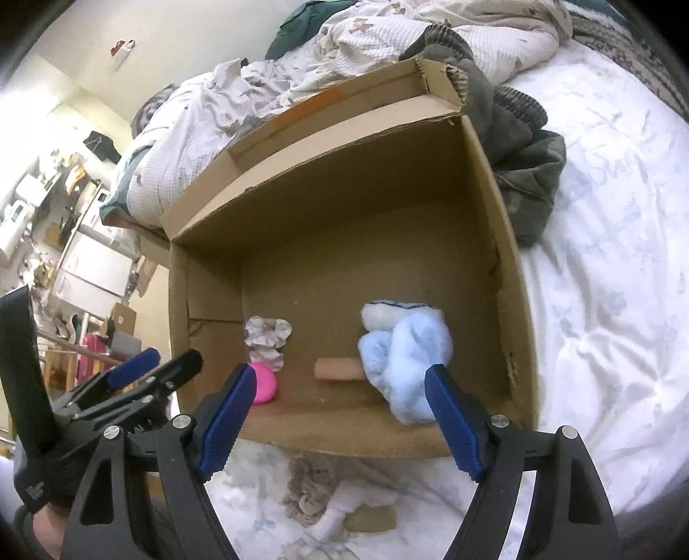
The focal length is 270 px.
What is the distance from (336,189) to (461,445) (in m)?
0.187

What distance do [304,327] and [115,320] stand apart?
7.057 feet

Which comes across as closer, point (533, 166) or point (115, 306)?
point (533, 166)

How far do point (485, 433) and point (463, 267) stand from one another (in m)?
0.164

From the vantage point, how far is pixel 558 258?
18.4 cm

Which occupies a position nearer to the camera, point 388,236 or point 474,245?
point 474,245

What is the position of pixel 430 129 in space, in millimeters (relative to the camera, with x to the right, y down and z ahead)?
(53, -101, 129)

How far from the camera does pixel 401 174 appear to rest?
181 mm

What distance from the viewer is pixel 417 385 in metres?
0.140

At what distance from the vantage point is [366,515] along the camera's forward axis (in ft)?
0.538

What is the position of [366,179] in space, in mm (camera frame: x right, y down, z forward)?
(18, -90, 184)

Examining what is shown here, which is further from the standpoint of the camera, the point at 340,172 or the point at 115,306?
the point at 115,306

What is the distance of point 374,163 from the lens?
0.539ft

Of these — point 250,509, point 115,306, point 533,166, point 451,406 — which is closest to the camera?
point 451,406

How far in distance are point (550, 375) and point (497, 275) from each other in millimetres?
97

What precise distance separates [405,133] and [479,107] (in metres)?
0.103

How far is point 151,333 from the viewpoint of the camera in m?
1.466

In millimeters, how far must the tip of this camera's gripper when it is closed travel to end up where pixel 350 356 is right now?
113

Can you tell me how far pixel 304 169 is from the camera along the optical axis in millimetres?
163

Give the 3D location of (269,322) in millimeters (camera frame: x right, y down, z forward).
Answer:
(-75, 24, 263)

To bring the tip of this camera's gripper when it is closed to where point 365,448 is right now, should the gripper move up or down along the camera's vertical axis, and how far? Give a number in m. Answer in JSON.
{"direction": "down", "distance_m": 0.051}

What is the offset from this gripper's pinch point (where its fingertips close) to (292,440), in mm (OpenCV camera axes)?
(-35, 60, 30)

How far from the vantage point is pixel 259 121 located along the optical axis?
0.334 meters

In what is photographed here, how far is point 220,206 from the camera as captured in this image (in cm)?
19.5

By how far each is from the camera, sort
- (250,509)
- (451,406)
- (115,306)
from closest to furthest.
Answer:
(451,406) < (250,509) < (115,306)

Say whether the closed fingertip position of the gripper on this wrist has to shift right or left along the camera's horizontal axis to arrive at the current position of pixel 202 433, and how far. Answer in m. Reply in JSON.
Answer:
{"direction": "left", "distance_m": 0.045}

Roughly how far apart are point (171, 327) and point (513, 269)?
276 millimetres
